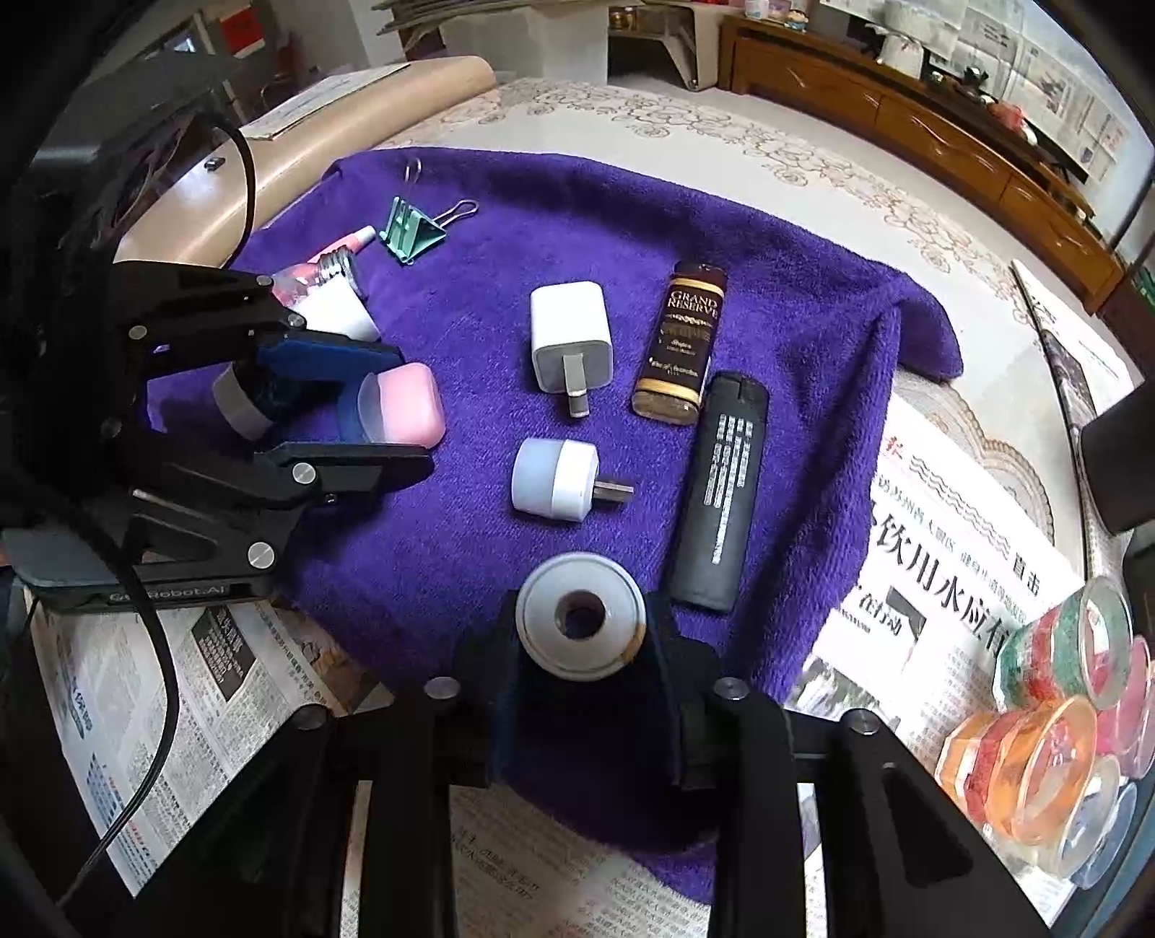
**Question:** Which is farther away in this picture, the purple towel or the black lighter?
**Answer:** The purple towel

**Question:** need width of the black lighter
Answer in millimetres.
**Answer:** Approximately 22 mm

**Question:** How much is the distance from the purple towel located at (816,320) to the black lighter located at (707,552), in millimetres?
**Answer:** Approximately 104 mm

